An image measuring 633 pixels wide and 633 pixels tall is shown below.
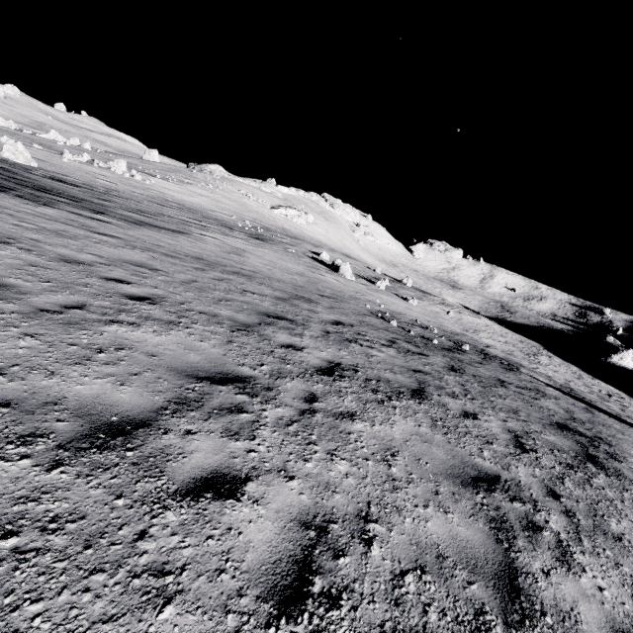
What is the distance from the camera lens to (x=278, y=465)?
11.3 feet

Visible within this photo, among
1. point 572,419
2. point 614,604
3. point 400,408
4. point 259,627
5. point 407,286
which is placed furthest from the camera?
point 407,286

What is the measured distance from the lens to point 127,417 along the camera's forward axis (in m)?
3.32

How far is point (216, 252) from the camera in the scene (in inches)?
613

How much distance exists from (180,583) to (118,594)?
1.19 ft

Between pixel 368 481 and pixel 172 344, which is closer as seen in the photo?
pixel 368 481

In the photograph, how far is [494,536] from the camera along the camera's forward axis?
11.9ft

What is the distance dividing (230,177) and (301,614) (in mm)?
80442

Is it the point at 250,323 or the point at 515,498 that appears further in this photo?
the point at 250,323

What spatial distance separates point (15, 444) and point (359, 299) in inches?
675

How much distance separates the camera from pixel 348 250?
7438 centimetres

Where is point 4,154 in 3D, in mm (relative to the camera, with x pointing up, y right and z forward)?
(10346, -19965, 20250)

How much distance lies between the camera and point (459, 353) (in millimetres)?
13930

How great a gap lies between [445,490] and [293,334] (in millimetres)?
4623

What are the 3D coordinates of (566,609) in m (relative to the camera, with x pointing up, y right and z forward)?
(-2.83, 2.41, 3.06)

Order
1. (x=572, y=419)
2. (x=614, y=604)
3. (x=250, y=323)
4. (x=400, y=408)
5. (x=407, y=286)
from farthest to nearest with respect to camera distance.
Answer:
(x=407, y=286) > (x=572, y=419) > (x=250, y=323) > (x=400, y=408) > (x=614, y=604)

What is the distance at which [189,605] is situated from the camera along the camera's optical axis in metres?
2.03

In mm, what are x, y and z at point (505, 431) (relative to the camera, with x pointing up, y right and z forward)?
(-2457, 4039, 6750)

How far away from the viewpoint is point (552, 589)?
3.22m

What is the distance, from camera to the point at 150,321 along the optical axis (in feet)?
18.4

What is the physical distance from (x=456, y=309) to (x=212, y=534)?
4013 cm

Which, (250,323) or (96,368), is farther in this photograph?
(250,323)

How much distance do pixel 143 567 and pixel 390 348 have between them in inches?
339
